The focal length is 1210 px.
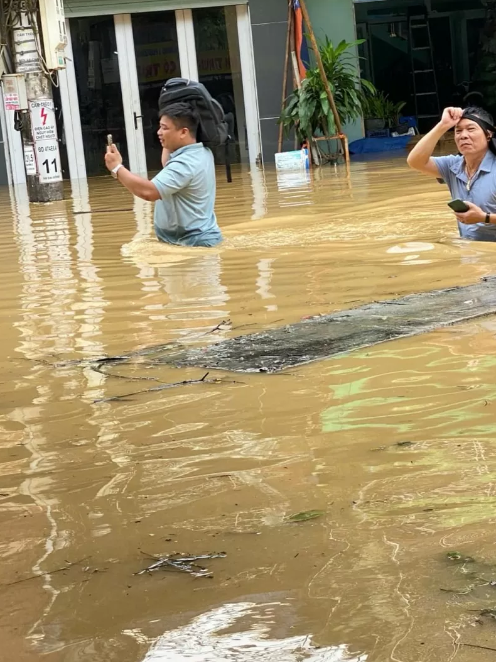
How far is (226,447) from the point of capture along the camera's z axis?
3.75m

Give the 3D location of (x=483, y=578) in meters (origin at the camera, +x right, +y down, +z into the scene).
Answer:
(0.49, 0.51, 2.48)

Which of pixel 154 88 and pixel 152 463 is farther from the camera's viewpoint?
pixel 154 88

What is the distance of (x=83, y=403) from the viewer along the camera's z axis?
4.53m

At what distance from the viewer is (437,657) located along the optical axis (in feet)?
7.05

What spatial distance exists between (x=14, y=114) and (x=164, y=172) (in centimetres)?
767

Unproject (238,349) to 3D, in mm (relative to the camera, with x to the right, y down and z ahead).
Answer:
(-39, 79, 5282)

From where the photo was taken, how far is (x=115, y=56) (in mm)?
21056

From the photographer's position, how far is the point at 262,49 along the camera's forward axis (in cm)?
2055

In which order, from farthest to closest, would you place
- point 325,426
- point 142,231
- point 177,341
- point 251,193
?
point 251,193
point 142,231
point 177,341
point 325,426

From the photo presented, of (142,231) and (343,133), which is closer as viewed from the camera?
(142,231)

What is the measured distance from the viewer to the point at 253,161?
21.0m

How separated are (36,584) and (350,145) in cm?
1860

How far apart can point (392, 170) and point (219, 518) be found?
13220 mm

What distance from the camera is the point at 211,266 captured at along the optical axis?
314 inches

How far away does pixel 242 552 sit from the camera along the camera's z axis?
2.80m

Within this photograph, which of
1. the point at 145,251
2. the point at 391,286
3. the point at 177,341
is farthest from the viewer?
the point at 145,251

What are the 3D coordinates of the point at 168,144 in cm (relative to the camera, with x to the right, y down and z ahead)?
(-53, -125, 816)

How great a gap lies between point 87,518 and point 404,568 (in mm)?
942

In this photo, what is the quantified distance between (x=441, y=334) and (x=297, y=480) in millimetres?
2078

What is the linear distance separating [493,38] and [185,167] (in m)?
16.1

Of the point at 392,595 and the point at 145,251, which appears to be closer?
the point at 392,595

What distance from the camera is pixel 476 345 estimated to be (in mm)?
4986
